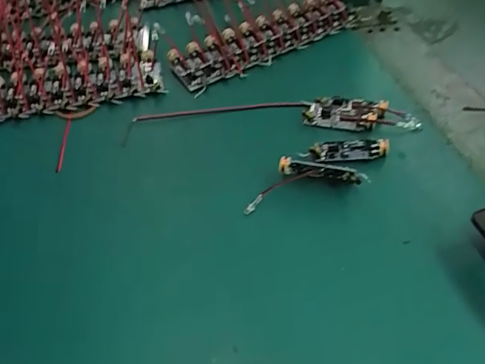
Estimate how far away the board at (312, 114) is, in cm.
31.8
